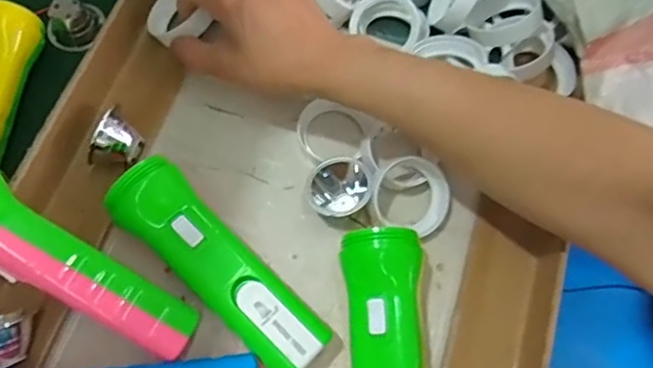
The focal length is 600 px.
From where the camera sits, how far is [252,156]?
42.6cm

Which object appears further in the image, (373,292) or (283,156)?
(283,156)

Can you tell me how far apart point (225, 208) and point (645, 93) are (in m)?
0.282

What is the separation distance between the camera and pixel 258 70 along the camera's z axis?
0.369m

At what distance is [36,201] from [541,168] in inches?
11.87

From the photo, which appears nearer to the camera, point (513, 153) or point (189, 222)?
point (513, 153)

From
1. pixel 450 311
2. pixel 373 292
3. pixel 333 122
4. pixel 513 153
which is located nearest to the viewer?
pixel 513 153

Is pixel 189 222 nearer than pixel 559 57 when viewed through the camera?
Yes

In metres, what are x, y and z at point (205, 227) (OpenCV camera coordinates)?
(-0.074, 0.026, 0.370)

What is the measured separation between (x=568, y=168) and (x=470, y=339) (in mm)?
137

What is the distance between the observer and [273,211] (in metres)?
0.412

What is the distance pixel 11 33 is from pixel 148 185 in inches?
6.49

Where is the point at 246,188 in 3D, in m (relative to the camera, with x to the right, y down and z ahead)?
(-0.056, 0.003, 0.417)

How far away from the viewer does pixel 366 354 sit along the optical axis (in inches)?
13.69

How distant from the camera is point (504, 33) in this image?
0.447 metres

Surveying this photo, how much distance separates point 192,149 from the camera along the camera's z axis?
16.59 inches

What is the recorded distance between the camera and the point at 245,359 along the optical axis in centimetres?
35.1

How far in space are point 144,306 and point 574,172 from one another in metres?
0.240

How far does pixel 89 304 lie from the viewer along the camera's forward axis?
0.329 metres

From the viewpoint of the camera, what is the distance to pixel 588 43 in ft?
1.329

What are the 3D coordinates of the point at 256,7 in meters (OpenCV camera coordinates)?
(-0.043, -0.108, 0.366)

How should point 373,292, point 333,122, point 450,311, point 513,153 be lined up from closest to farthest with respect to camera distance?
point 513,153
point 373,292
point 450,311
point 333,122

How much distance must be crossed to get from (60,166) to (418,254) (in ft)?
0.780
